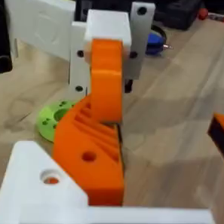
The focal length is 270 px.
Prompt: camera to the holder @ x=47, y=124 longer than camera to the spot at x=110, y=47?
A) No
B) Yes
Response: B

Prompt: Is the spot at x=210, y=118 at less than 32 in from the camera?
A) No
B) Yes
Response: B

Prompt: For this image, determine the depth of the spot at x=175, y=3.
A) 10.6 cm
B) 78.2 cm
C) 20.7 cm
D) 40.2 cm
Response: B

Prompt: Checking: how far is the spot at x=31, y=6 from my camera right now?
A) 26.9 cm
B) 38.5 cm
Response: A

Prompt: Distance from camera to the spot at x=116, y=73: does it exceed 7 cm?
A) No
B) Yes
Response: B

